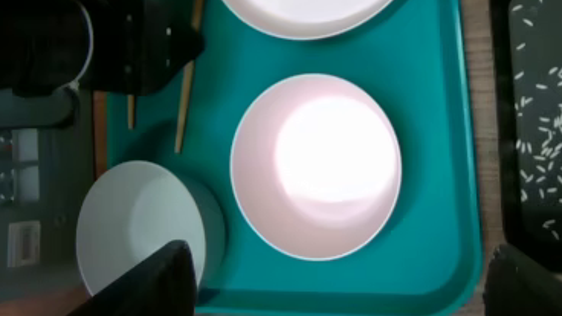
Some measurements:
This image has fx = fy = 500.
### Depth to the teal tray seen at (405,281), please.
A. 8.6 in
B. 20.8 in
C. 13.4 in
C.

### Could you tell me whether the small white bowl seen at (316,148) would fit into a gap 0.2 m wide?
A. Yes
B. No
A.

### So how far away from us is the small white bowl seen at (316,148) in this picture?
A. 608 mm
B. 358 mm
B.

